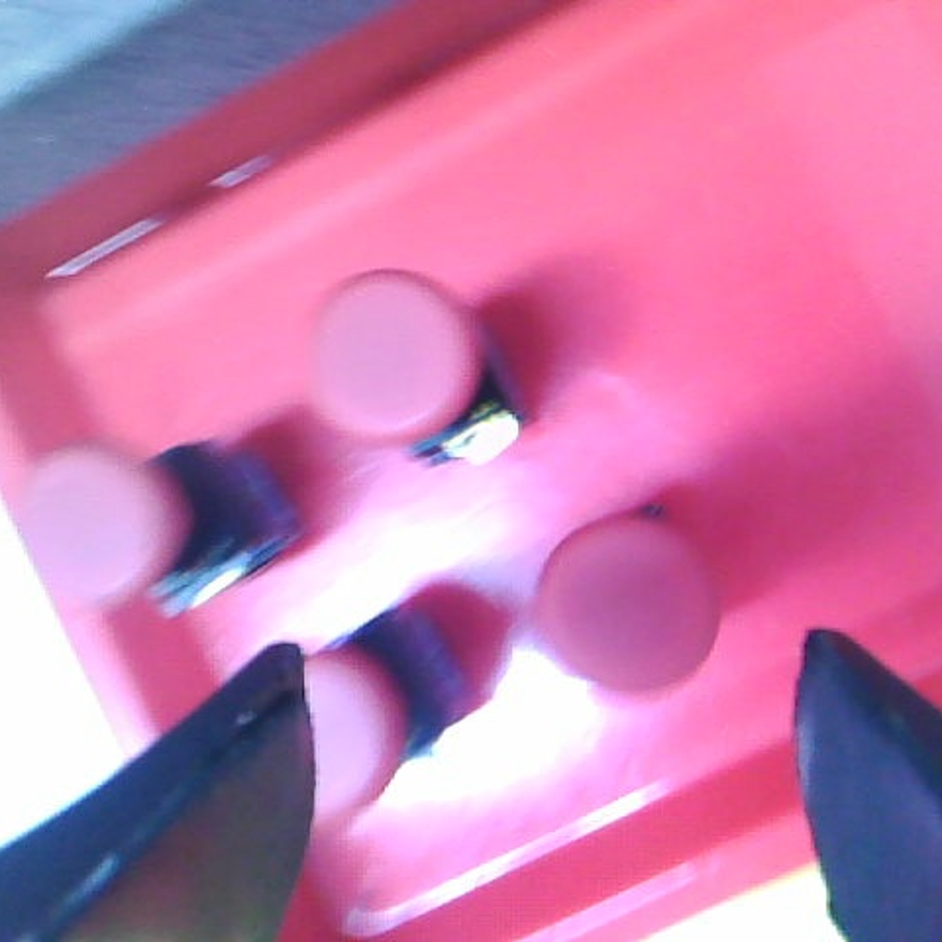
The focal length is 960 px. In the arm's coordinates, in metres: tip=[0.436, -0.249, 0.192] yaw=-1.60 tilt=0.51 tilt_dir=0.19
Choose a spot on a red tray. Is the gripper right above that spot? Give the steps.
Red tray: pixel (819, 273)
Where the gripper would land: (619, 657)
Error right in the image ≈ 0.053 m
Error up in the image ≈ 0.100 m
Image right, in the arm's axes = (cos(yaw), sin(yaw)) = (cos(-1.60), sin(-1.60)) = (-0.029, -1.000)
Image up, in the arm's axes = (-sin(yaw), cos(yaw)) = (1.000, -0.029)
Move = error right · image right + error up · image up = 0.053 · (-0.029, -1.000) + 0.100 · (1.000, -0.029) = (0.098, -0.056) m
New position = tip + move = (0.436, -0.249) + (0.098, -0.056) = (0.534, -0.305) m
Length of the move = √(0.098² + (-0.056)²) = 0.113 m
Lined up (within 0.02 m)? 0.113 ≥ 0.02, so no
